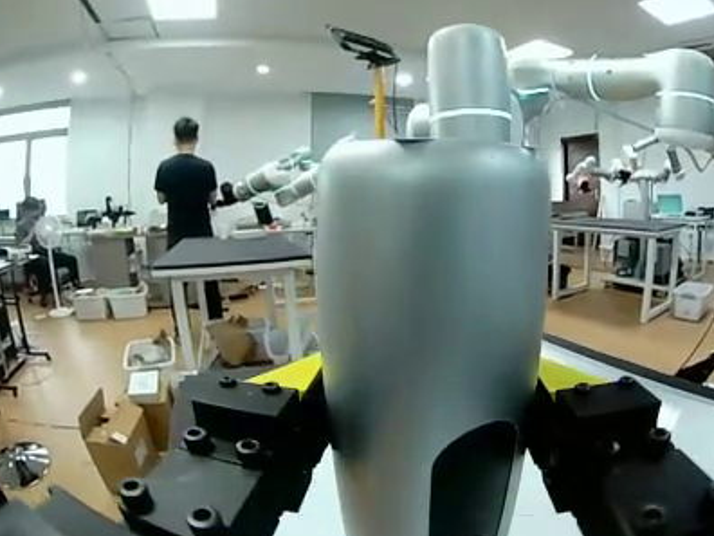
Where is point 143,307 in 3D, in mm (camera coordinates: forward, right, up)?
(3150, -2008, -420)

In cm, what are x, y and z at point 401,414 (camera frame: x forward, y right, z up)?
(7.8, 0.8, -3.2)

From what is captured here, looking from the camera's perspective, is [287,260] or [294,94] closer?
[287,260]

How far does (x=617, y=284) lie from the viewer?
11.287 ft

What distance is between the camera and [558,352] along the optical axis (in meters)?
0.584

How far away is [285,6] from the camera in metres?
2.621

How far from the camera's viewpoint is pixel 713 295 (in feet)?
8.236

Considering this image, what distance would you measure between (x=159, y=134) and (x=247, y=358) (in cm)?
369.9

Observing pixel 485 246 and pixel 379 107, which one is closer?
pixel 485 246

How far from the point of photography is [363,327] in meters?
0.079

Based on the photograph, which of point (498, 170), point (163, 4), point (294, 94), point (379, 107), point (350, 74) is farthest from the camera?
point (294, 94)

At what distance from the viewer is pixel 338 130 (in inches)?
200.91

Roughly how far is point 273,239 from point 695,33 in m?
4.230

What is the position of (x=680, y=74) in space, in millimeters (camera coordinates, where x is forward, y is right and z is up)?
(406, 537, 319)

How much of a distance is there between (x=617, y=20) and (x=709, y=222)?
274.5cm

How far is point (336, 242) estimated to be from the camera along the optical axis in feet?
0.265

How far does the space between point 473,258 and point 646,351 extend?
2.634 metres

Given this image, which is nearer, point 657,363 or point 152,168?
point 657,363

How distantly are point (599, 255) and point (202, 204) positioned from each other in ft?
16.965

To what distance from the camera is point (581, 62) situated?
0.596m

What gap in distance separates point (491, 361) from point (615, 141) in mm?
6388

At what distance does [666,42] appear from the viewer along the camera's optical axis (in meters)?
2.425

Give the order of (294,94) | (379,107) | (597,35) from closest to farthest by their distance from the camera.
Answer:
1. (379,107)
2. (597,35)
3. (294,94)
